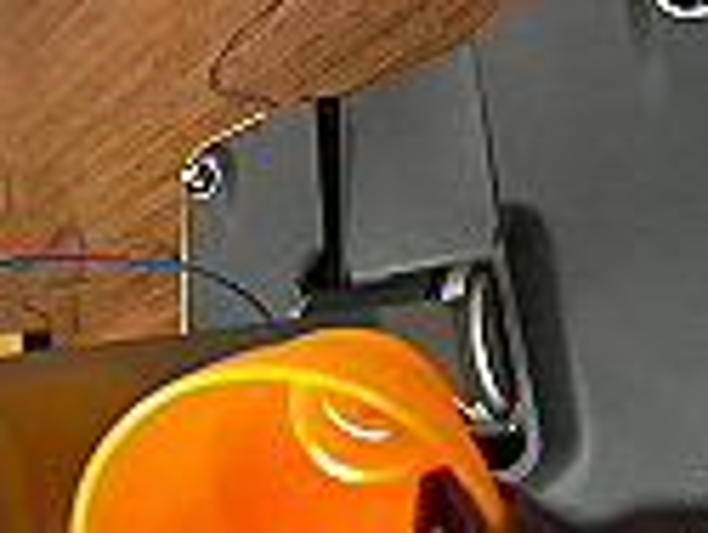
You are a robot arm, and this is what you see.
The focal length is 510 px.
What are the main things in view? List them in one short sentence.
There is a curved, hollow orange object, a grey panel-like object, a thin blue cord and a brown wood-grain surface.
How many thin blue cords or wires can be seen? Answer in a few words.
Just one
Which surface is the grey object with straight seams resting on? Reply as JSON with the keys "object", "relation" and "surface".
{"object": "grey object with straight seams", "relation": "on", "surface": "brown wood-grain surface"}
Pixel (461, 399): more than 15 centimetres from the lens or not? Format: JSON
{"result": true}
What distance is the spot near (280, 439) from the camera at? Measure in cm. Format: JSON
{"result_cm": 16.2}
